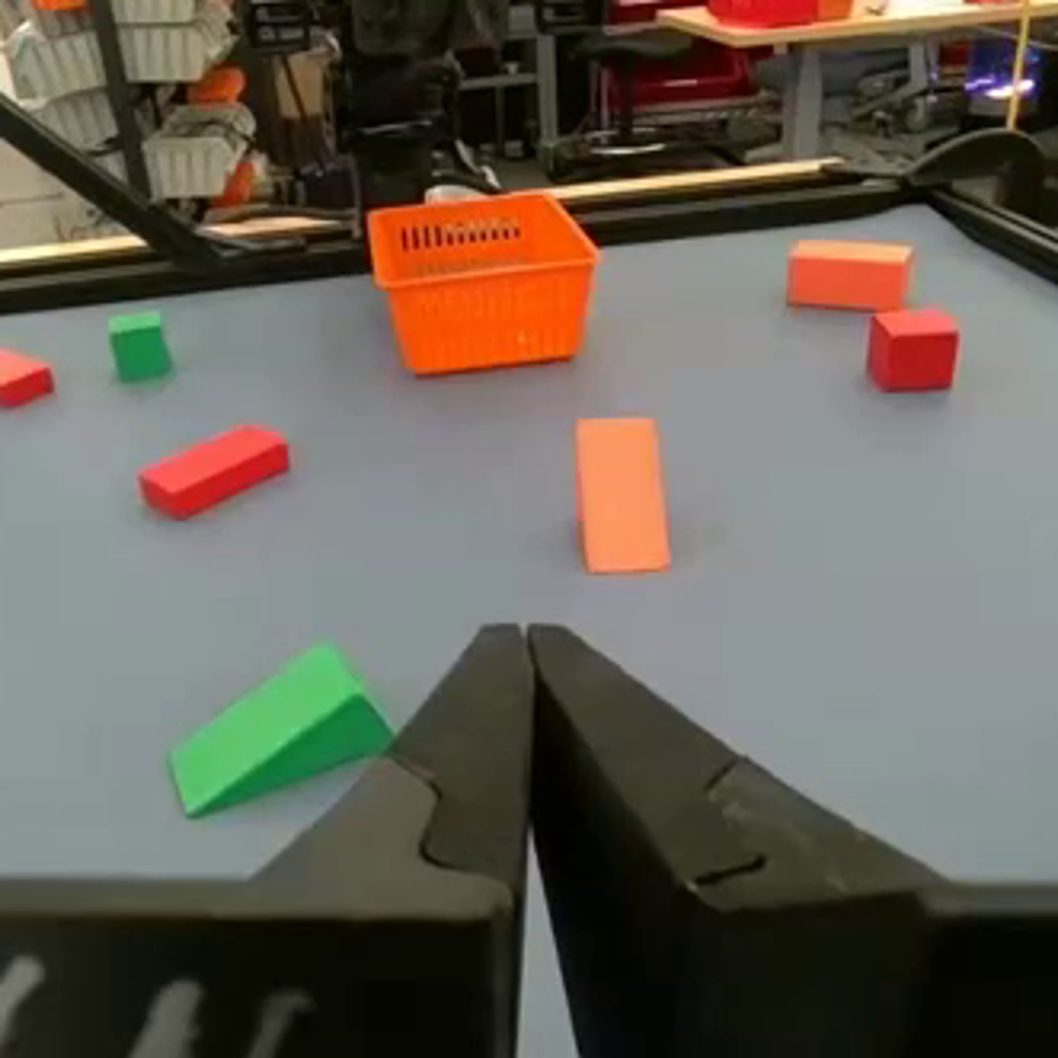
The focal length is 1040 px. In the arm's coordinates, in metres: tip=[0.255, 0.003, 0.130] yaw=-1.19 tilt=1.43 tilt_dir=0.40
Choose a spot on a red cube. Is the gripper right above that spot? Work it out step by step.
Red cube: pixel (915, 337)
Where the gripper would land: below the picture
Error right in the picture ≈ 0.198 m
Error up in the picture ≈ 0.349 m
Picture right, in the arm's axes = (cos(yaw), sin(yaw)) = (cos(-1.19), sin(-1.19)) = (0.372, -0.928)
Picture up, in the arm's axes = (-sin(yaw), cos(yaw)) = (0.928, 0.372)
Move = error right * picture right + error up * picture up = 0.198 * (0.372, -0.928) + 0.349 * (0.928, 0.372) = (0.398, -0.054) m
Goal = tip + move = (0.255, 0.003) + (0.398, -0.054) = (0.653, -0.051) m
Length of the move = sqrt(0.398^2 + (-0.054)^2) = 0.402 m
Lined up (within 0.02 m)? 0.402 >= 0.02, so no
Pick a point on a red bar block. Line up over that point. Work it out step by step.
Red bar block: pixel (234, 461)
Where the gripper would land: below the picture
Error right in the picture ≈ -0.106 m
Error up in the picture ≈ 0.310 m
Picture right, in the arm's axes = (cos(yaw), sin(yaw)) = (cos(-1.19), sin(-1.19)) = (0.372, -0.928)
Picture up, in the arm's axes = (-sin(yaw), cos(yaw)) = (0.928, 0.372)
Move = error right * picture right + error up * picture up = -0.106 * (0.372, -0.928) + 0.310 * (0.928, 0.372) = (0.248, 0.214) m
Goal = tip + move = (0.255, 0.003) + (0.248, 0.214) = (0.503, 0.217) m
Length of the move = sqrt(0.248^2 + 0.214^2) = 0.328 m
Lined up before the move (within 0.02 m)? 0.328 >= 0.02, so no
